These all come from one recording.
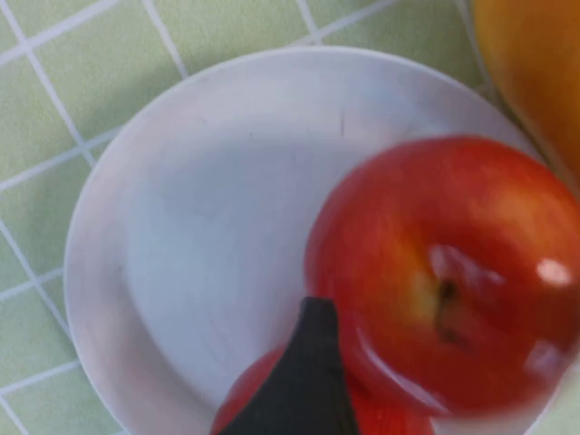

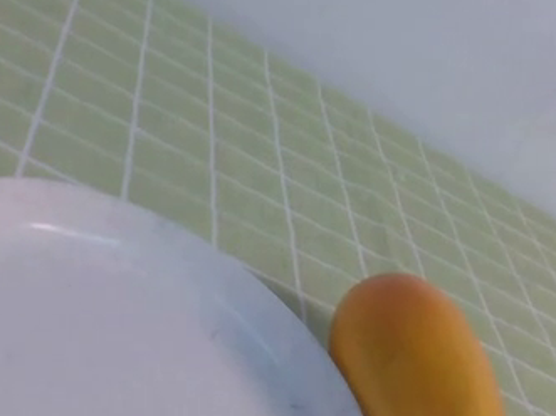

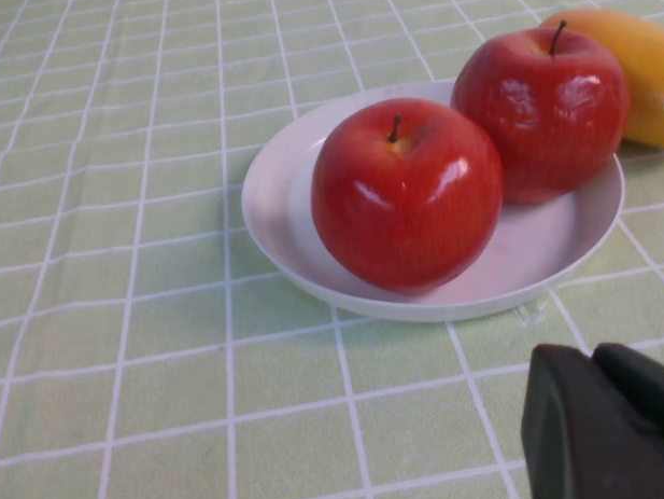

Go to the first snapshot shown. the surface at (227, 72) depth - 7 in.
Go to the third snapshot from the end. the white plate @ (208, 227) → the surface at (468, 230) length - 4 in.
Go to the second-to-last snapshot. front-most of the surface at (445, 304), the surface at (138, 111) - The surface at (445, 304).
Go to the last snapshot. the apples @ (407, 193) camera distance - 10 in.
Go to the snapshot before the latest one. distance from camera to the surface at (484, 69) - 30 in.
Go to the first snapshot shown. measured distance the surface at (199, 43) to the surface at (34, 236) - 4 in.
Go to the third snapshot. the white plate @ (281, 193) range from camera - 14 in.
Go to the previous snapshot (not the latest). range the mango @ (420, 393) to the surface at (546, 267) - 15 in.
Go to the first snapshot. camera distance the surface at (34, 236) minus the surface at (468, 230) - 3 in.
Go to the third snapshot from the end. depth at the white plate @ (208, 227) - 9 in.
